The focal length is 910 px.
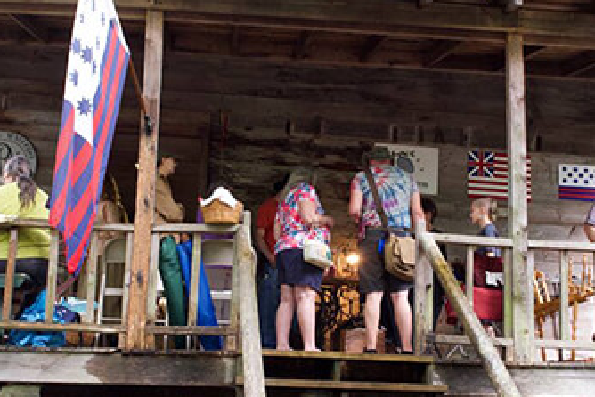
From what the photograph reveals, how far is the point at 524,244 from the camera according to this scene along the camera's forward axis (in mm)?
6955

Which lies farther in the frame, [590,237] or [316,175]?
[316,175]

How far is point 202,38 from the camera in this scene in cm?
931

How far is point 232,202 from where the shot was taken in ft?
21.4

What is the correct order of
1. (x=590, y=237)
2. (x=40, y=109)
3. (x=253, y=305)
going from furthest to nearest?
(x=40, y=109)
(x=590, y=237)
(x=253, y=305)

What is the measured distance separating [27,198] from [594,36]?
184 inches

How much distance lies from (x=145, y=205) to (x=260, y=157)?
2.97 meters

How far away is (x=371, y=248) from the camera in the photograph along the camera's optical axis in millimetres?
6794

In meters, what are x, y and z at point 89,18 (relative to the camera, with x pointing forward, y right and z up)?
(5.25, -1.18, 1.02)

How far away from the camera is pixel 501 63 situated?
9.63 m

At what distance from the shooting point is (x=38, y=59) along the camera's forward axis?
9.48m

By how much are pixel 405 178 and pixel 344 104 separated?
2.82m

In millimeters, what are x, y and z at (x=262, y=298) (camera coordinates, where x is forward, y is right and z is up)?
(7745, -294, -851)

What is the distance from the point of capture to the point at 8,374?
6.27 metres

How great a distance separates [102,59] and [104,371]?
221cm

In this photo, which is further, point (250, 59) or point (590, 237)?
point (250, 59)

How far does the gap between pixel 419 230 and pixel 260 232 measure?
1920 mm

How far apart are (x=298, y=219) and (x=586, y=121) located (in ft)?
15.6

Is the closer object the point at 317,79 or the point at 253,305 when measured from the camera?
the point at 253,305

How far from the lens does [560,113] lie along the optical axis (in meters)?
9.97

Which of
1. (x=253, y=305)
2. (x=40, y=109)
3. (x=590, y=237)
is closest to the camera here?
(x=253, y=305)

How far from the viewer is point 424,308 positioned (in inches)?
264

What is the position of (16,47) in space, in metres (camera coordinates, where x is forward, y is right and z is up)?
(9.48, -2.88, 1.55)
